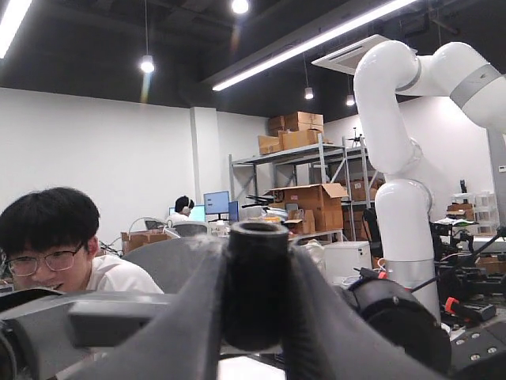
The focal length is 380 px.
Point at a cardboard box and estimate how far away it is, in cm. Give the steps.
Location: (299, 138)
Opposite edges: (282, 142), (317, 136)
Span in pixels = √((317 − 282)² + (142 − 136)²) = 36 px
Physical span ≈ 41.9 cm
Depth = focal length × physical span ÷ span in pixels = 380 × 41.9 ÷ 36 = 442.3 cm
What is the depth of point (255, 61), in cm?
432.0
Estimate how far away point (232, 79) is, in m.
4.447
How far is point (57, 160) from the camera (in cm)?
360.1
